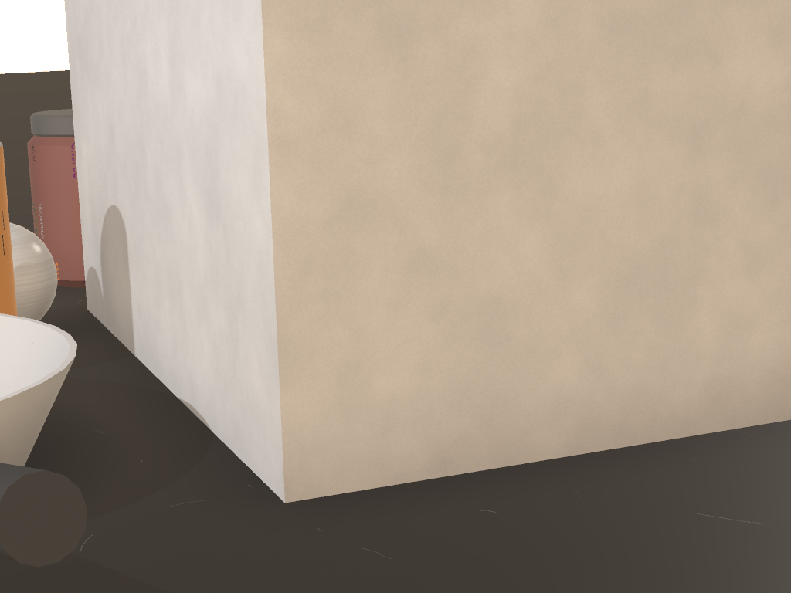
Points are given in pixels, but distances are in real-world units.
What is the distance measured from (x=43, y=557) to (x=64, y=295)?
24.62 inches

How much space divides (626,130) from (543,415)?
0.117 meters

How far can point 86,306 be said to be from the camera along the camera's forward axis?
888 mm

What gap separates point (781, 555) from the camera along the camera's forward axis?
0.453 metres

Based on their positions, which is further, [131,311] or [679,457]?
[131,311]

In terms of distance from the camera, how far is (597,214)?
54.7cm

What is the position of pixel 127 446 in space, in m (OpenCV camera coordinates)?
(-0.113, 0.064, 0.591)

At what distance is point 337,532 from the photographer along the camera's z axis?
48.5 cm

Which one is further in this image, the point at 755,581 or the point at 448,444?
the point at 448,444

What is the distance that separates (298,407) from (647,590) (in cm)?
14.8

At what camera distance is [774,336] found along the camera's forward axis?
59.0cm

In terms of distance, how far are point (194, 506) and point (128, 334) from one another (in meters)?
0.263

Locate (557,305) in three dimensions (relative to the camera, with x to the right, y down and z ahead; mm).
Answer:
(63, 3, 547)

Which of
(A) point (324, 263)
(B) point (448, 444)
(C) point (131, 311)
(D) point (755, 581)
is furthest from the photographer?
(C) point (131, 311)

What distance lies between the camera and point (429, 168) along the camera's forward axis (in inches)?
20.30

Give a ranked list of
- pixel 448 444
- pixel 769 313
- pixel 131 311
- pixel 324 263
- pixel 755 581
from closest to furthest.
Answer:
pixel 755 581 < pixel 324 263 < pixel 448 444 < pixel 769 313 < pixel 131 311

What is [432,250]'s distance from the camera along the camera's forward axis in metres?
0.522

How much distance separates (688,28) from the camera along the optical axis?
1.798 feet

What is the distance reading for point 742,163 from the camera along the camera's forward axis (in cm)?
56.9

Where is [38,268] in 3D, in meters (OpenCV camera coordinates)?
(-0.201, -0.016, 0.785)

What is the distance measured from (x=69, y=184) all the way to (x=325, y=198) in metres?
0.473

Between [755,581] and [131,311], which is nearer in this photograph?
[755,581]

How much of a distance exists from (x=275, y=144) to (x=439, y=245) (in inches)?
2.94
